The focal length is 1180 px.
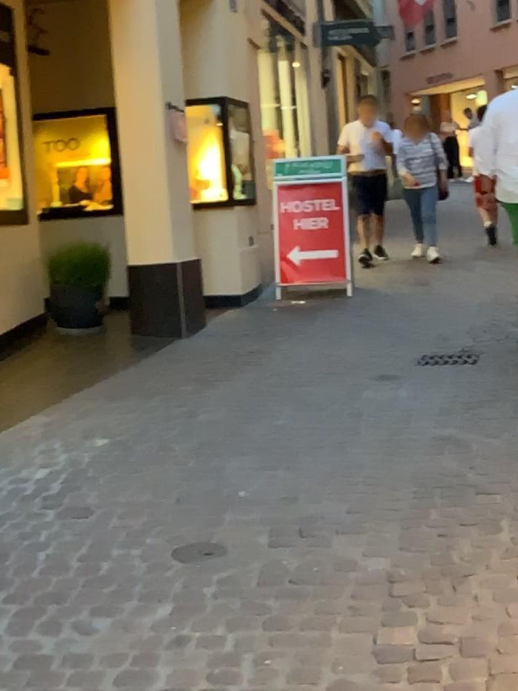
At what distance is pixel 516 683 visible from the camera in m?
2.94

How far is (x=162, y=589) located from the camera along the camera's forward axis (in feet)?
12.2

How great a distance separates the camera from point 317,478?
4.69 metres

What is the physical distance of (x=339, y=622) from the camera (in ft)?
11.1
